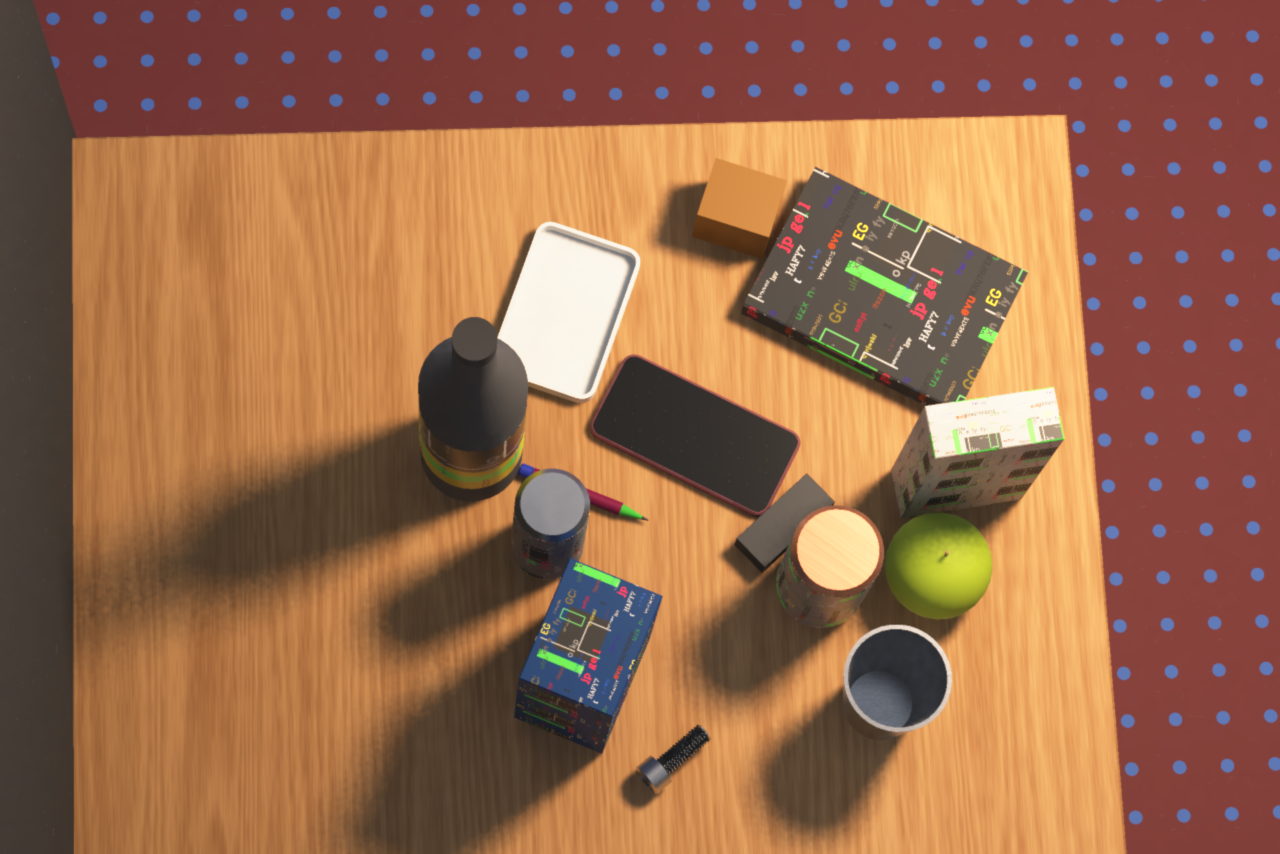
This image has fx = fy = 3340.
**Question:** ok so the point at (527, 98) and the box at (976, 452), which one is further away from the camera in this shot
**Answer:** the point at (527, 98)

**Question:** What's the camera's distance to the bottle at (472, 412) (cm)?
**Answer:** 227 centimetres

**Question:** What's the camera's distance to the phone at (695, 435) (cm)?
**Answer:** 249 centimetres

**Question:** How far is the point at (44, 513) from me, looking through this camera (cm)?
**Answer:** 227 centimetres

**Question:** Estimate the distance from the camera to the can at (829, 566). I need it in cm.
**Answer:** 235 centimetres

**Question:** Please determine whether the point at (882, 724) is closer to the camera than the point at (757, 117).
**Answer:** yes

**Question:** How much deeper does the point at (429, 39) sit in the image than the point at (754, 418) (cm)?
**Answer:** 82 centimetres

